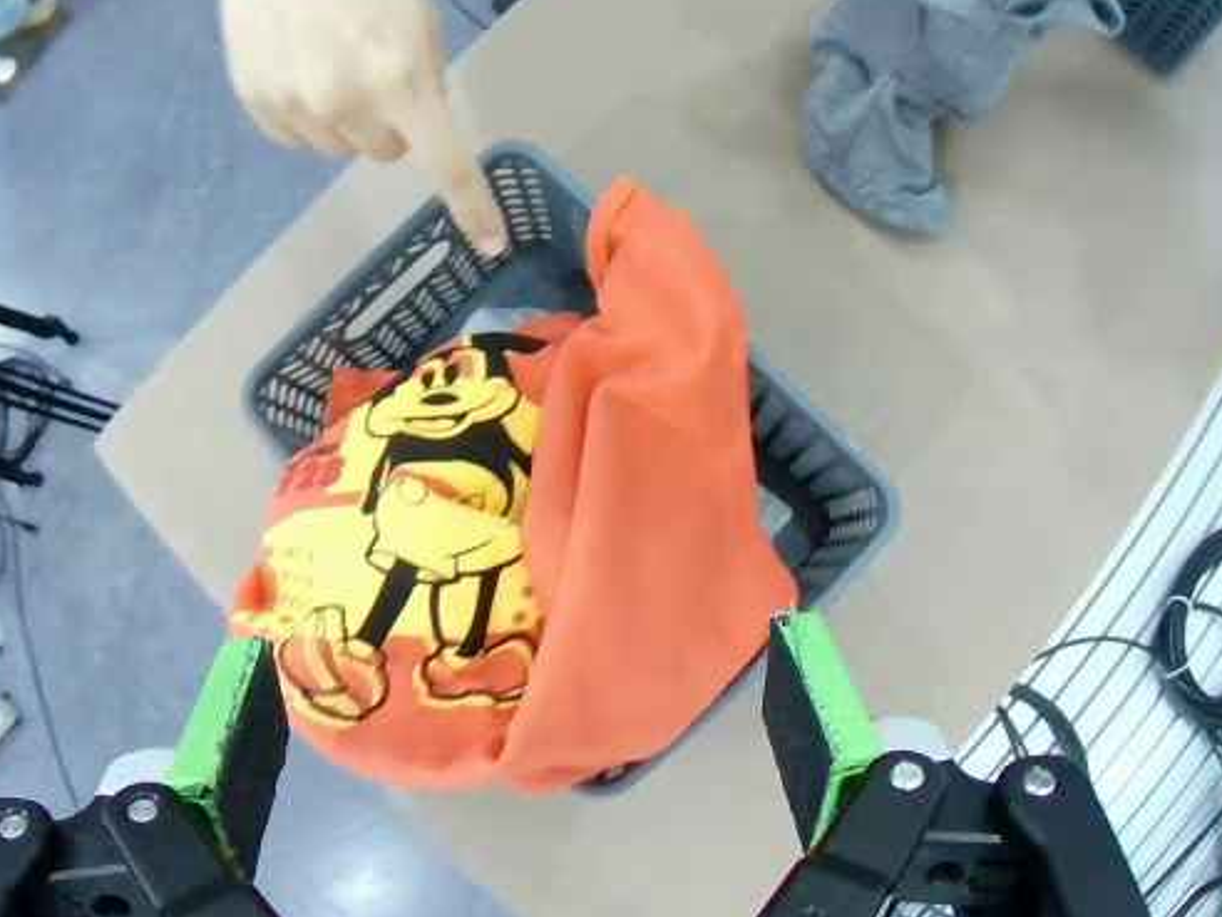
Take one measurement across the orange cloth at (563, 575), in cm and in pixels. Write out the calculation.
Real size ≈ 23.0 cm
Edges: (419, 365), (674, 736)
Size in the image = √((674 − 419)² + (736 − 365)²) = 450 px
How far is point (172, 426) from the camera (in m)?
0.64
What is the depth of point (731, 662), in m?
0.41
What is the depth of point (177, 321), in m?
1.66
